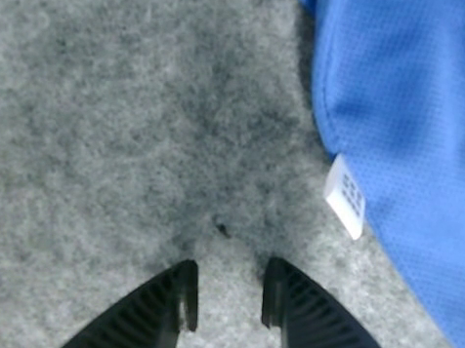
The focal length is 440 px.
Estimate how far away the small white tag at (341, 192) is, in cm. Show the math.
Physical size: about 1.8 cm
Endpoints: (329, 169), (362, 230)
Apparent size = sqrt((362 - 329)^2 + (230 - 169)^2) = 69 px
Distance = focal length * physical size / apparent size = 440 * 1.8 / 69 = 11.5 cm
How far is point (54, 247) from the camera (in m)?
0.12
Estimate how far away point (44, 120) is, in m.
0.12
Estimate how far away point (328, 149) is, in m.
0.12
